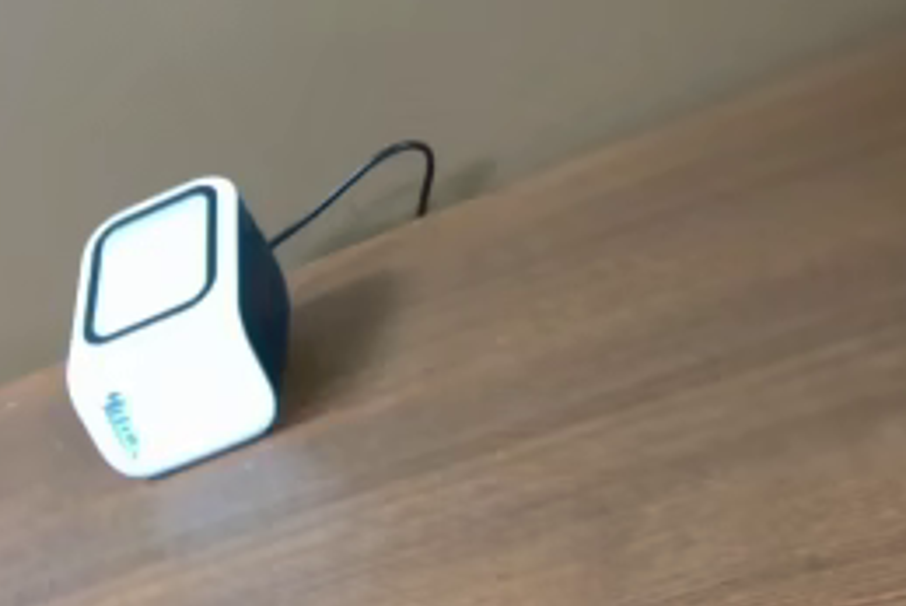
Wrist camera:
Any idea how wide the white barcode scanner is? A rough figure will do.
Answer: 11 centimetres
